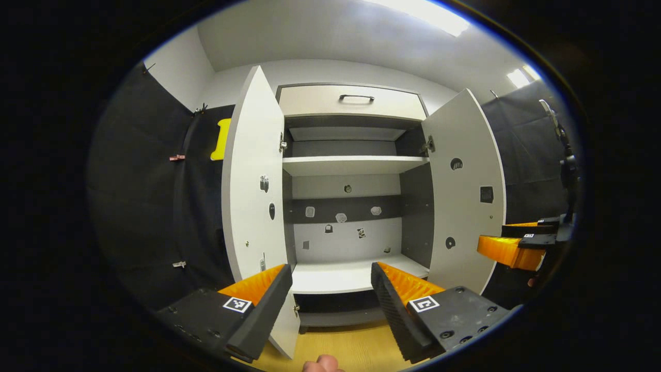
(1) Is the shoe cabinet at pixel column 351, row 206 or is the drawer at pixel column 351, row 102 the farther one from the camera? Return JSON.
Solution: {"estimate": "shoe cabinet"}
(2) Verify: the spot at column 204, row 235 has smaller depth from the camera than the spot at column 334, row 95. Return JSON.
Solution: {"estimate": false}
(3) Tell me the distance from the viewpoint to the spot at column 251, row 267. Give it in metres. Return JSON.
Solution: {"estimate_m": 0.206}
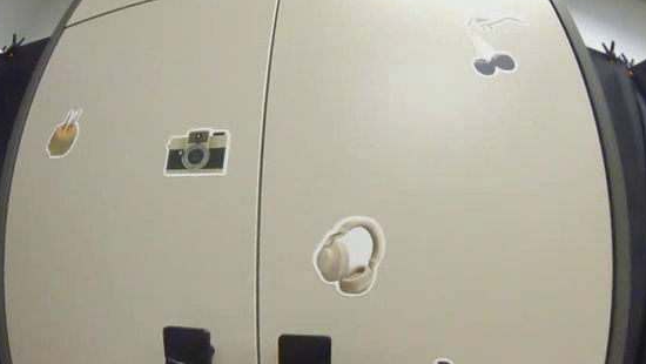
(4) Tell me the distance from the viewpoint to the headphone sticker at pixel column 349, row 256. Give it in metres. Return JSON.
Solution: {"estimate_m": 0.230}
